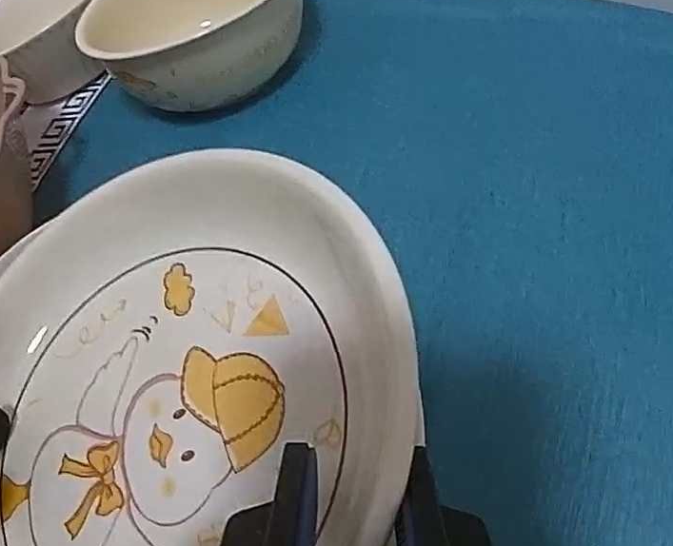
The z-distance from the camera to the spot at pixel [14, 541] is 15.3 centimeters.
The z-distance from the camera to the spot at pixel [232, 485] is 14.6 centimeters.
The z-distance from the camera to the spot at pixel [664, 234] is 17.7 centimeters.
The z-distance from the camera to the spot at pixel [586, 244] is 18.2 centimeters.
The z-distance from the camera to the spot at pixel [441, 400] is 16.6 centimeters.
